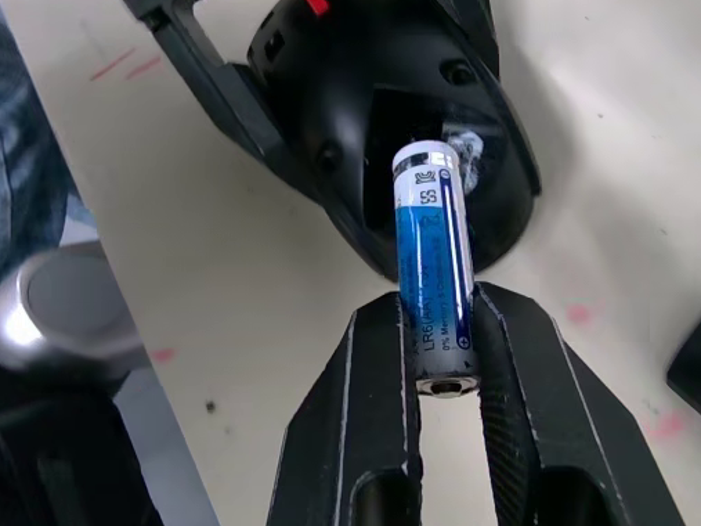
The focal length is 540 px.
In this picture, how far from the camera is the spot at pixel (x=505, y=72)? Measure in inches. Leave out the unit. 6.6
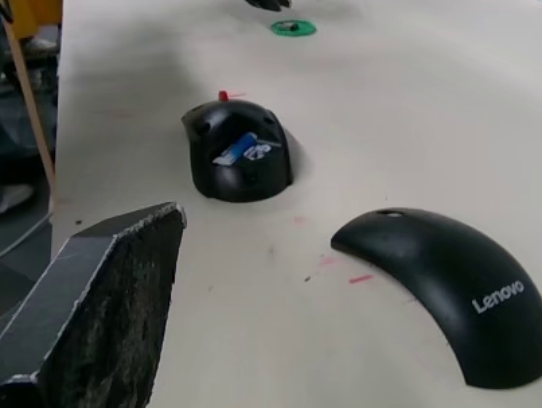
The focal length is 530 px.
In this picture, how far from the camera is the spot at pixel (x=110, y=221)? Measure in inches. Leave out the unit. 3.3
